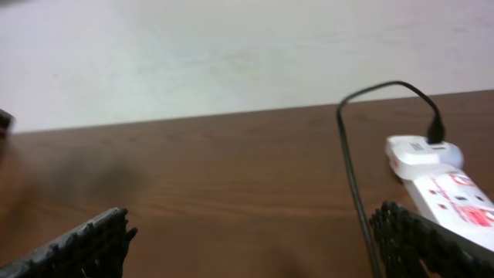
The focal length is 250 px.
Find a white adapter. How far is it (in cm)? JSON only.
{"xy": [453, 204], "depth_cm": 26.1}
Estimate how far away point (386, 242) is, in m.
0.088
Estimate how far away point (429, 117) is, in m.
0.450
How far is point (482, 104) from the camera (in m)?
0.454
